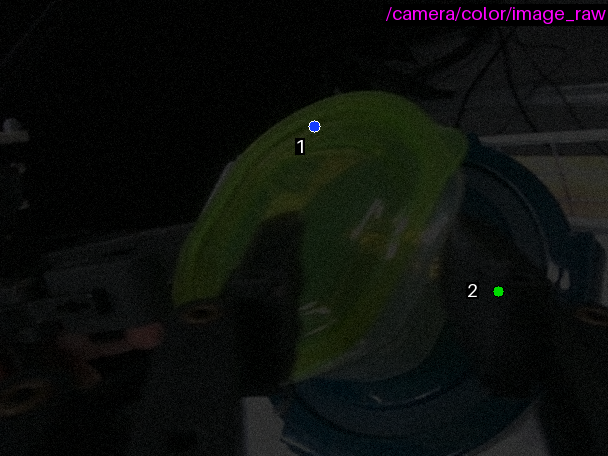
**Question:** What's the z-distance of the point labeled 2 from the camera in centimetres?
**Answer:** ~7.4 centimeters.

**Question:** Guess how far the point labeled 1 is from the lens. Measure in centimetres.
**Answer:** ~16.6 centimeters.

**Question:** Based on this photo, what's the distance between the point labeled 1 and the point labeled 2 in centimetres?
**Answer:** ~11.1 centimeters.

